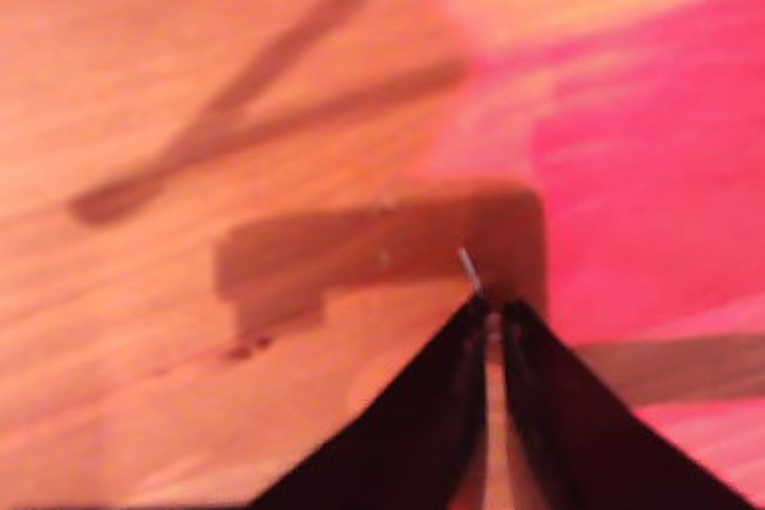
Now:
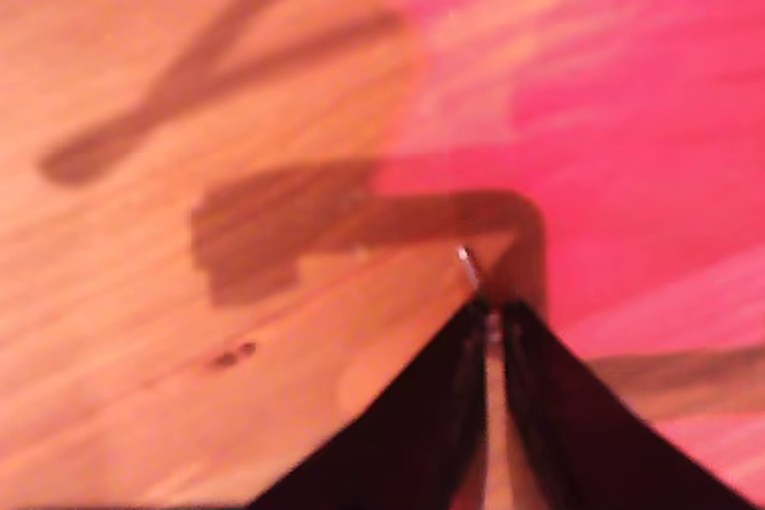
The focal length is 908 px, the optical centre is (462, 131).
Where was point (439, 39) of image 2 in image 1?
[487, 56]
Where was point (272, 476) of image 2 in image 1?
[272, 474]
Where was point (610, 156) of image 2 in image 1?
[641, 187]
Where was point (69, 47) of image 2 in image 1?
[121, 29]
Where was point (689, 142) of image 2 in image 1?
[718, 181]
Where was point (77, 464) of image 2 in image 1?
[80, 445]
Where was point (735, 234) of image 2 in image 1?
[753, 276]
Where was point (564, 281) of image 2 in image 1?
[582, 306]
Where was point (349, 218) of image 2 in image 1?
[378, 225]
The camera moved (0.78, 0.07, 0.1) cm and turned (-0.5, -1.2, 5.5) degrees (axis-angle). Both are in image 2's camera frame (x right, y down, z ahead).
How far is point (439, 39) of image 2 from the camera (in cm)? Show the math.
Same point in image 1: (487, 56)
Lens distortion: small
With the camera's turn undone = (487, 56) rotated by (0.5, 1.2, -5.5) degrees = (498, 45)
Disparity in x = 498 - 439 = 59 px
Pixels from centre = 498 - 462 = 36 px
Depth = (focal length · move right - pixels from centre · move ahead) / disparity = (908 · 0.78 - 36 · 0.1) / 59 = (708.24 - 3.6) / 59 = 704.64 / 59 = 11.9 cm
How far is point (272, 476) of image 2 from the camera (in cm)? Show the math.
Same point in image 1: (272, 474)
Lens distortion: small
With the camera's turn undone = (272, 474) rotated by (0.5, 1.2, -5.5) degrees = (325, 479)
Disparity in x = 325 - 272 = 53 px
Pixels from centre = 325 - 462 = -137 px
Depth = (focal length · move right - pixels from centre · move ahead) / disparity = (908 · 0.78 - (-137) · 0.1) / 53 = (708.24 - (-13.7)) / 53 = 721.94 / 53 = 13.6 cm
